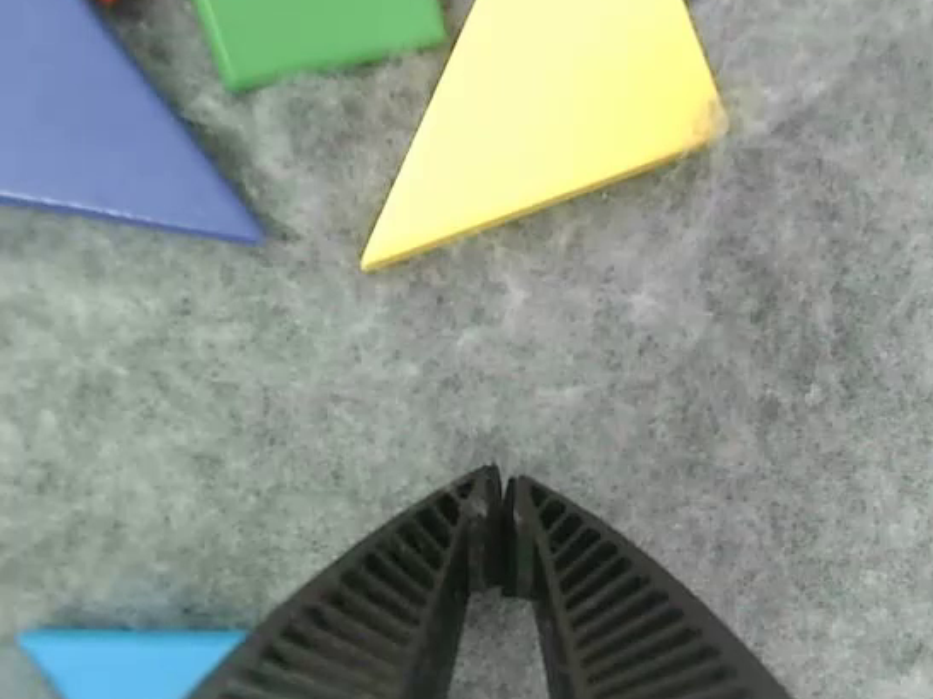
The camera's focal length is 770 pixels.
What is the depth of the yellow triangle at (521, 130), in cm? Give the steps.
Actual size ≈ 3.6 cm
Endpoints: (474, 0), (549, 205)
Apparent size = √((549 − 474)² + (205 − 0)²) = 218 px
Depth = focal length × actual size ÷ apparent size = 770 × 3.6 ÷ 218 = 12.7 cm
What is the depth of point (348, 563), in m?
0.101
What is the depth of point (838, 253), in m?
0.152
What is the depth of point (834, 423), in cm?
15.2
